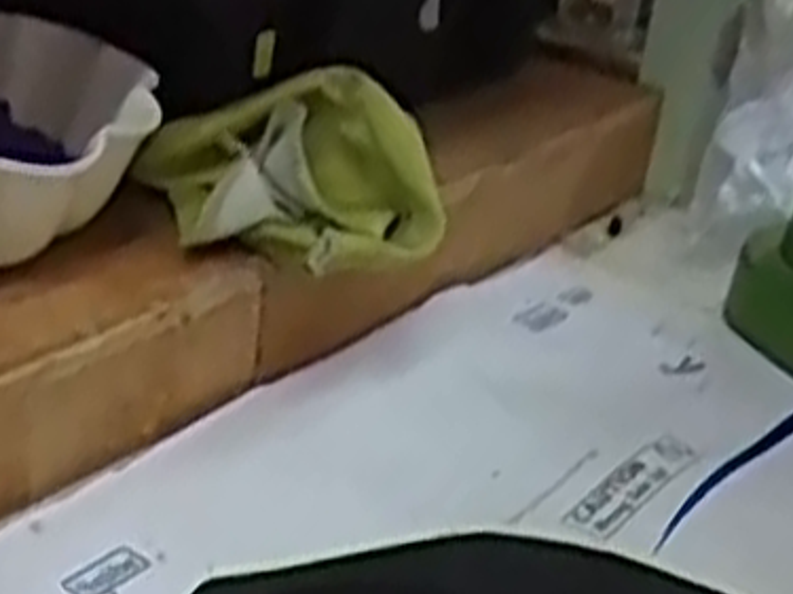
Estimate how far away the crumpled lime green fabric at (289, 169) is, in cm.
65.9
